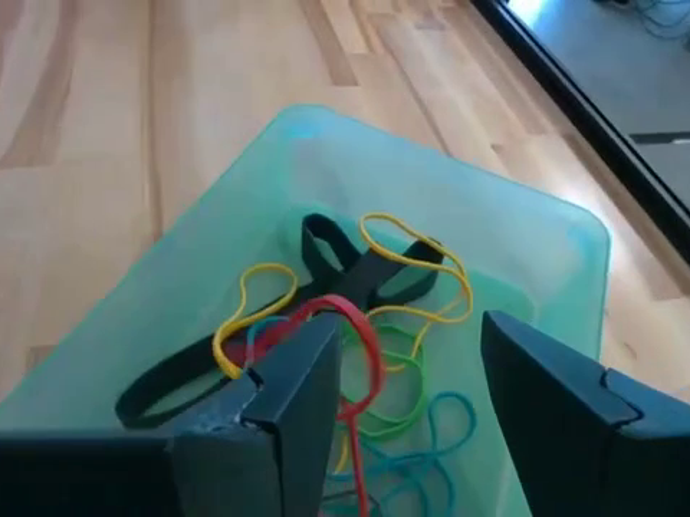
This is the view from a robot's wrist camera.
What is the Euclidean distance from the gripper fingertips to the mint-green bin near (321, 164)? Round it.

20 centimeters

